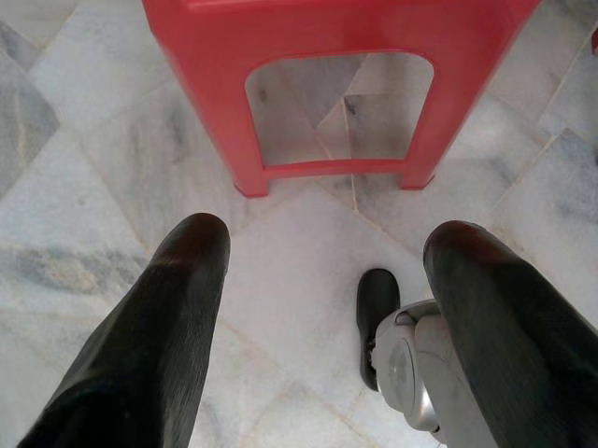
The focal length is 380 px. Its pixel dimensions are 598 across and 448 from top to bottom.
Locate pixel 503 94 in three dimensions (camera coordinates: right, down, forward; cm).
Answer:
(35.5, -23.0, 65.8)

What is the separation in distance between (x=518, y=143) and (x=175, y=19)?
61.8 cm

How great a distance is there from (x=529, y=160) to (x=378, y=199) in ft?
0.882

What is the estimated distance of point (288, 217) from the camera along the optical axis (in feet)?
2.170

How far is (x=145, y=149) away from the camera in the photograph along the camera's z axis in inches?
27.35

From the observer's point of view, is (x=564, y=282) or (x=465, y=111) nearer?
(x=465, y=111)

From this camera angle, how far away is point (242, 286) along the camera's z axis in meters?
0.658

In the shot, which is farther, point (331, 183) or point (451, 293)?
point (331, 183)

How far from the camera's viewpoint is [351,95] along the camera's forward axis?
672 millimetres

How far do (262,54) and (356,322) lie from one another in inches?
19.14

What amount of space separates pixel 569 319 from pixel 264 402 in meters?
0.650

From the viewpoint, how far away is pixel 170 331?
6.1 cm

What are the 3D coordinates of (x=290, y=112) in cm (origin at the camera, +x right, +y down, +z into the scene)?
(-2.0, -20.3, 67.8)

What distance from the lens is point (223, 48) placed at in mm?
250

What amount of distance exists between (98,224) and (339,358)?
49.4cm

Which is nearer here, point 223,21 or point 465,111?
point 223,21

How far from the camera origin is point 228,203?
0.672 meters

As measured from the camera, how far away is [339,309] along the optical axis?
2.103 feet

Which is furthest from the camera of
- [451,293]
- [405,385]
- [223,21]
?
[405,385]

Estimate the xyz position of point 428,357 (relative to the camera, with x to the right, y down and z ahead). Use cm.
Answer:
(8.8, 9.1, 26.1)

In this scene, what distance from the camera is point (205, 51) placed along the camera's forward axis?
253 mm

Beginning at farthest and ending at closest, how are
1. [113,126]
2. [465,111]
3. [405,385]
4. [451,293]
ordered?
[113,126]
[465,111]
[405,385]
[451,293]

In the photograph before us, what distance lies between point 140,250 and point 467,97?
0.580 meters
